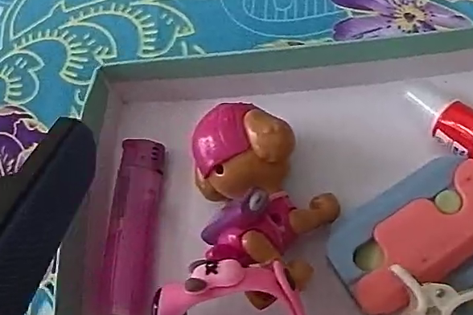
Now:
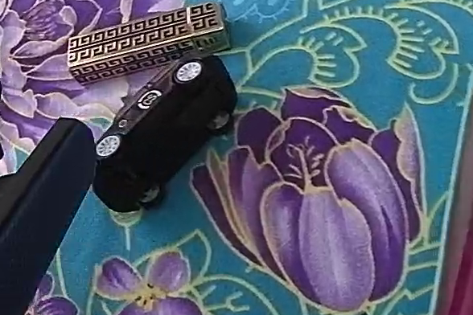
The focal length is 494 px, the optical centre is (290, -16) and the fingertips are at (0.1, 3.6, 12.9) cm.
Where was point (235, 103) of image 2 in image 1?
out of view
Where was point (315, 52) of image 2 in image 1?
[8, 77]
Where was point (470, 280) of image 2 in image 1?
[116, 249]
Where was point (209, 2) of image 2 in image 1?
out of view
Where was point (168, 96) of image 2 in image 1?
out of view
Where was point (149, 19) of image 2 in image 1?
out of view
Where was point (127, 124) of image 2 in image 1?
out of view
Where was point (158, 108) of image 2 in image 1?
out of view
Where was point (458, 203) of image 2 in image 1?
[98, 186]
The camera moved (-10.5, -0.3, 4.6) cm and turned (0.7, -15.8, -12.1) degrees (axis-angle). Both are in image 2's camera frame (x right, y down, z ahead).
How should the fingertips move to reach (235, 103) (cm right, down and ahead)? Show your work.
Match in image 1: out of view, so can't triangulate
Estimated depth ≈ 20.7 cm
Right of the camera = (x − centre x) × depth / focal length = (235 − 290) × 20.7 / 494 = -2.3 cm
Down from the camera = (y − centre y) × depth / focal length = (103 − (-16)) × 20.7 / 494 = 5.0 cm
Offset = (right, down, depth) − fingertips = (-2.3, 5.0, 20.7) − (0.1, 3.6, 12.9) = (-2.4, 1.4, 7.8) cm
Between the fingers? no
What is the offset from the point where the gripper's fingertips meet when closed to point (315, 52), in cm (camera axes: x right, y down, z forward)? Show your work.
Match in image 1: (8, 77)
Lens distortion: too large to triangulate
Estimated depth ≈ 22.5 cm
Right of the camera = (x − centre x) × depth / focal length = (315 − 290) × 22.5 / 494 = 1.1 cm
Down from the camera = (y − centre y) × depth / focal length = (52 − (-16)) × 22.5 / 494 = 3.1 cm
Offset = (right, down, depth) − fingertips = (1.1, 3.1, 22.5) − (0.1, 3.6, 12.9) = (1.0, -0.5, 9.6) cm
Between the fingers? no
